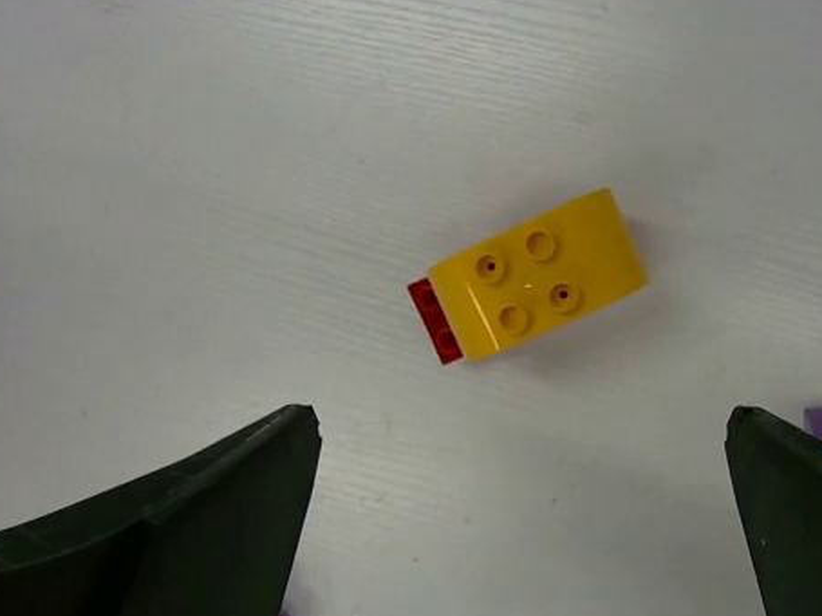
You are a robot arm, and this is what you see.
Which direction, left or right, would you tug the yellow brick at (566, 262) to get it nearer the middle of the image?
Left

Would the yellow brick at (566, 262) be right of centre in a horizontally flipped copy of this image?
No

